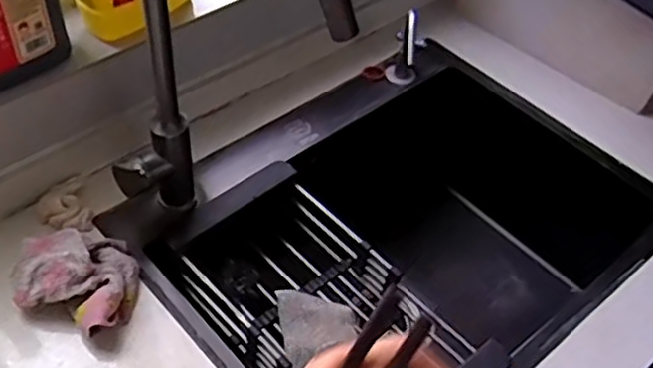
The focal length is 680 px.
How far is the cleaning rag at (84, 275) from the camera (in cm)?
76.2
